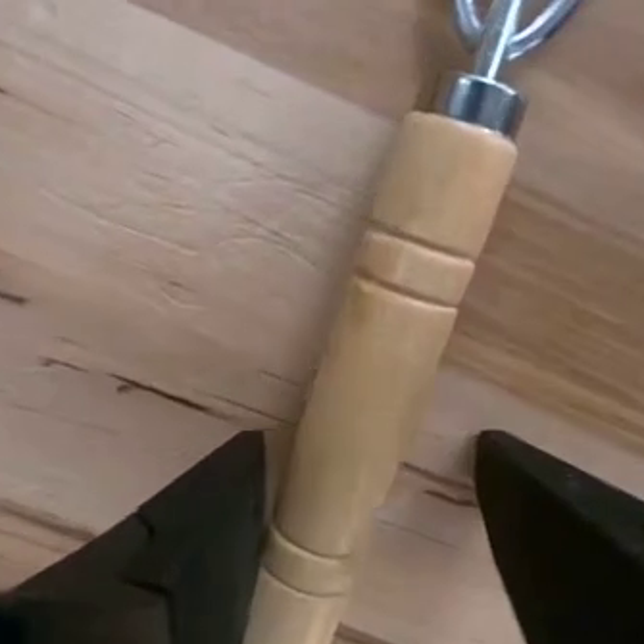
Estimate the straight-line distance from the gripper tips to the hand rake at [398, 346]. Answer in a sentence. From the end effector fingertips to the hand rake at [398, 346] it is 25 millimetres.
